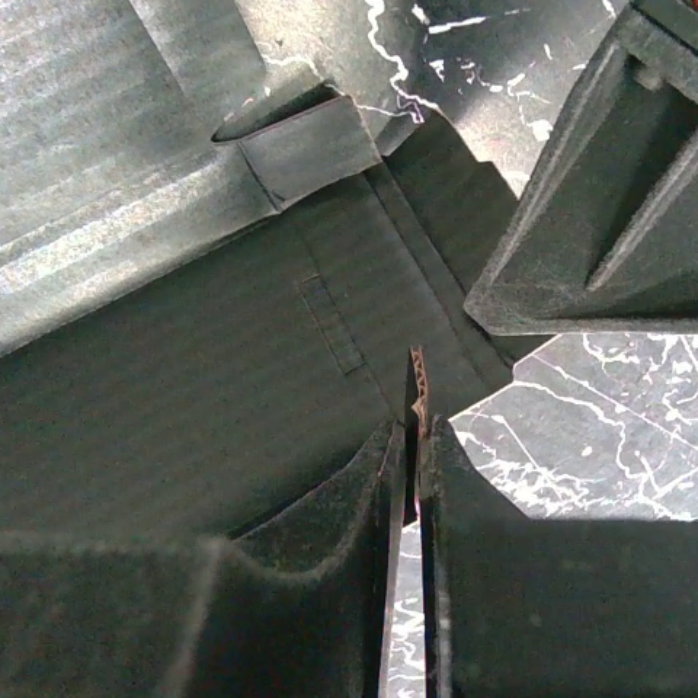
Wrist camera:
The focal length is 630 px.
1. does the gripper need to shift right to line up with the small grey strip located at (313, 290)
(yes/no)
No.
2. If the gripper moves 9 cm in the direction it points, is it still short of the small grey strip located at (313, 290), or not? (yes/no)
No.
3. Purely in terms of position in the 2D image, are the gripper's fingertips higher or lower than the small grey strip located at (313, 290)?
Lower.
